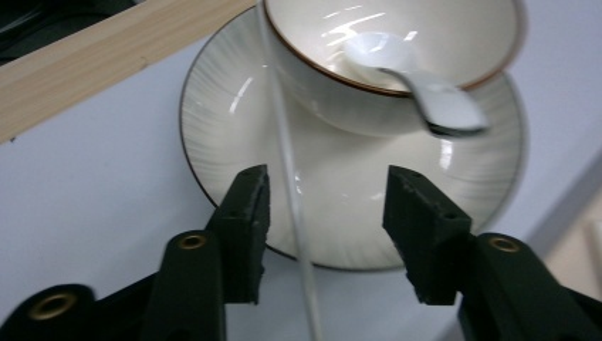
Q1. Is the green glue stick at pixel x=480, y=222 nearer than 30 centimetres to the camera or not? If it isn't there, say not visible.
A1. not visible

Q2. What's the range from the camera to the spot at x=269, y=236?
A2. about 14.4 centimetres

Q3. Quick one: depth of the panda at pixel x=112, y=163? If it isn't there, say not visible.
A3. not visible

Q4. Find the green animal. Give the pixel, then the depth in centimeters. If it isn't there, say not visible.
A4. not visible

